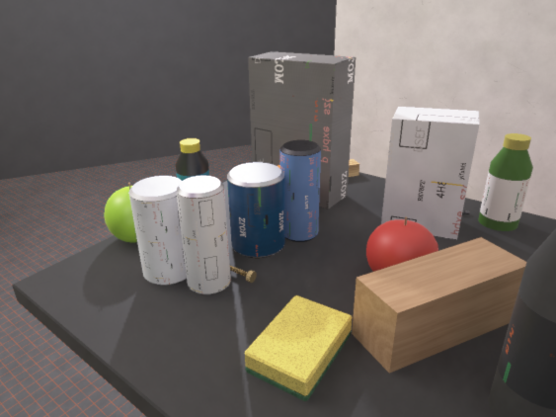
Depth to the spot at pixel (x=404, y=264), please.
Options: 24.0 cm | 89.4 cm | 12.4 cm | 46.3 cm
46.3 cm
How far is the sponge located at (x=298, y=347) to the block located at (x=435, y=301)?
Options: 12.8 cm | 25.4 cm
12.8 cm
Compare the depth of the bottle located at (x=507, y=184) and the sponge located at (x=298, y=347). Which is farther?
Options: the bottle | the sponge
the bottle
